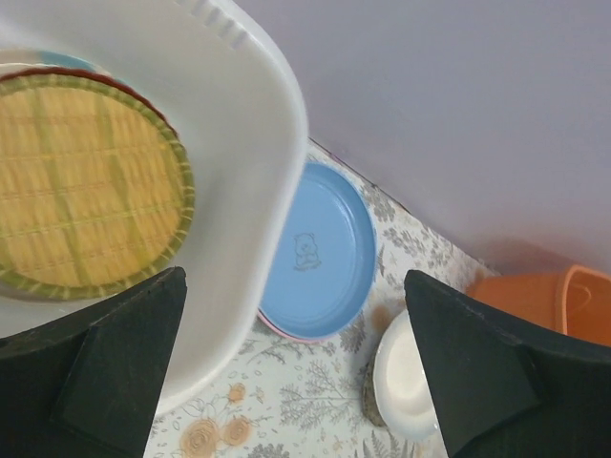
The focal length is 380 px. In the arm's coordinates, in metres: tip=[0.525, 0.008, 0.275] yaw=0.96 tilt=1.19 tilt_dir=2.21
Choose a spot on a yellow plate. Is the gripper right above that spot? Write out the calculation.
Yellow plate: at (80, 180)
Spot straight below the gripper: (141, 292)
Error right in the picture ≈ -0.054 m
Error up in the picture ≈ 0.087 m
Picture right, in the arm's axes = (cos(yaw), sin(yaw)) = (cos(0.96), sin(0.96)) = (0.574, 0.819)
Picture up, in the arm's axes = (-sin(yaw), cos(yaw)) = (-0.819, 0.574)
Move = error right × picture right + error up × picture up = -0.054 × (0.574, 0.819) + 0.087 × (-0.819, 0.574) = (-0.102, 0.006) m
Goal = tip + move = (0.525, 0.008) + (-0.102, 0.006) = (0.423, 0.014) m
Length of the move = √((-0.102)² + 0.006²) = 0.102 m
Lined up (within 0.02 m)? 0.102 ≥ 0.02, so no
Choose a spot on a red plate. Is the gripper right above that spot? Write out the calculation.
Red plate: at (129, 88)
Spot straight below the gripper: (141, 292)
Error right in the picture ≈ -0.025 m
Error up in the picture ≈ 0.178 m
Picture right, in the arm's axes = (cos(yaw), sin(yaw)) = (cos(0.96), sin(0.96)) = (0.574, 0.819)
Picture up, in the arm's axes = (-sin(yaw), cos(yaw)) = (-0.819, 0.574)
Move = error right × picture right + error up × picture up = -0.025 × (0.574, 0.819) + 0.178 × (-0.819, 0.574) = (-0.160, 0.082) m
Goal = tip + move = (0.525, 0.008) + (-0.160, 0.082) = (0.365, 0.090) m
Length of the move = √((-0.160)² + 0.082²) = 0.180 m
Lined up (within 0.02 m)? 0.180 ≥ 0.02, so no
